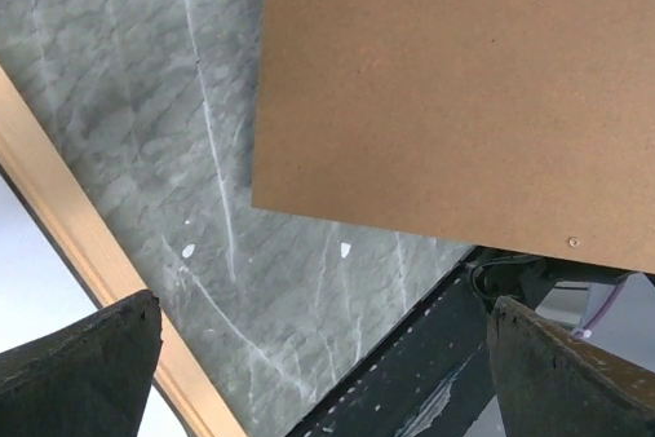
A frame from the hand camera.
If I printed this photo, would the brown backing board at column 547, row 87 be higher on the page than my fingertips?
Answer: Yes.
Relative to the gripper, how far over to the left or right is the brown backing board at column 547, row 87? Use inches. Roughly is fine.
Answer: Right by 4 inches.
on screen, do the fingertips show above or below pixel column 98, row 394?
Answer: Above.
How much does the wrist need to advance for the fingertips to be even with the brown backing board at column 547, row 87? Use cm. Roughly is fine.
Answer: Approximately 12 centimetres.
